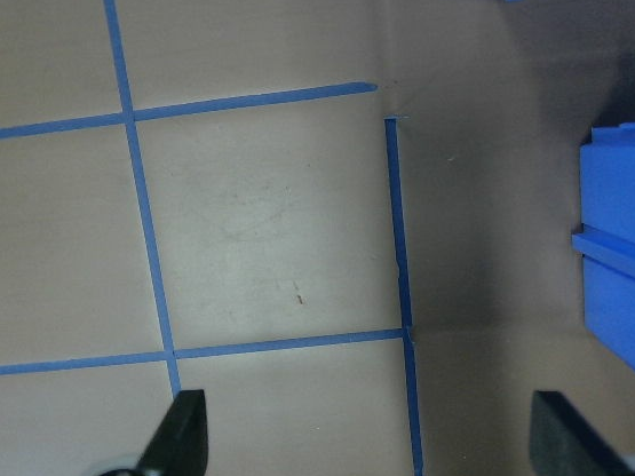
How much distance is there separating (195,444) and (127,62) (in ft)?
1.43

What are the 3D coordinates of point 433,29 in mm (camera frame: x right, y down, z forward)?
(102, -185, 466)

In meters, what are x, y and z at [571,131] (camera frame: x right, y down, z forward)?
(0.229, -0.097, 0.479)

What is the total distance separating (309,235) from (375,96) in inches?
5.61

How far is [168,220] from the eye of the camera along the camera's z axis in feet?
1.68

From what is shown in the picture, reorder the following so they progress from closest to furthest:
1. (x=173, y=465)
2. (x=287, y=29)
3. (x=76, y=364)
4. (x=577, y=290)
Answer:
(x=173, y=465)
(x=287, y=29)
(x=577, y=290)
(x=76, y=364)

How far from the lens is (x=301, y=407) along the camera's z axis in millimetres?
545

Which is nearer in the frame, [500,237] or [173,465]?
[173,465]

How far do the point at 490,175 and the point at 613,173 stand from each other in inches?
4.03

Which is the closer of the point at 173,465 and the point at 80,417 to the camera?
the point at 173,465

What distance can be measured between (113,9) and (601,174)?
0.45m

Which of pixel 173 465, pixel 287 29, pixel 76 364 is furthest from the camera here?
pixel 76 364

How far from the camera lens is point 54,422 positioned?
561mm

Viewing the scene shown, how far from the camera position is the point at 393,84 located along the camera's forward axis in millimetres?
477

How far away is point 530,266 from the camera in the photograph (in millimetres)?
505

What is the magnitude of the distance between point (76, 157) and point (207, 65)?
154 millimetres

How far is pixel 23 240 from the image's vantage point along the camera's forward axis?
0.52m

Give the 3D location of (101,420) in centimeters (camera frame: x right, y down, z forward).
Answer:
(-22.8, 19.2, 55.8)

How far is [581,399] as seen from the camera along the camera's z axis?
0.53 meters

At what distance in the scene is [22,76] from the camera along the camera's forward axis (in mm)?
490

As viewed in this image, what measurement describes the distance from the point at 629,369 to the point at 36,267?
596 mm

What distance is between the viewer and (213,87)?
485mm

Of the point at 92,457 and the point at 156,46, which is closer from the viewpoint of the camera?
the point at 156,46
